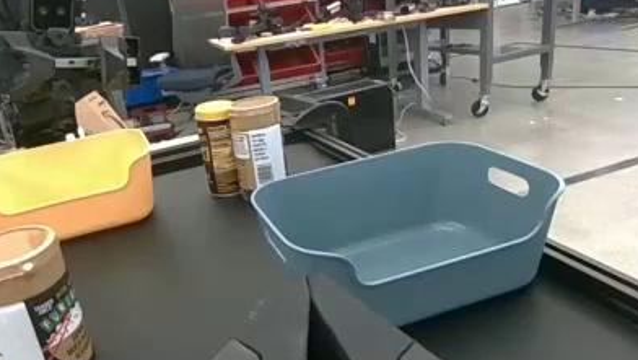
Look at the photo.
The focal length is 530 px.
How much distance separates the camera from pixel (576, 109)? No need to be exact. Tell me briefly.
The camera is 374 cm from pixel (576, 109).
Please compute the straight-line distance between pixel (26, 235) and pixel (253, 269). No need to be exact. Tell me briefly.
It comes to 20 cm.
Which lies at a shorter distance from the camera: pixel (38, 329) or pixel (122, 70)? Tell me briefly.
Pixel (38, 329) is nearer.
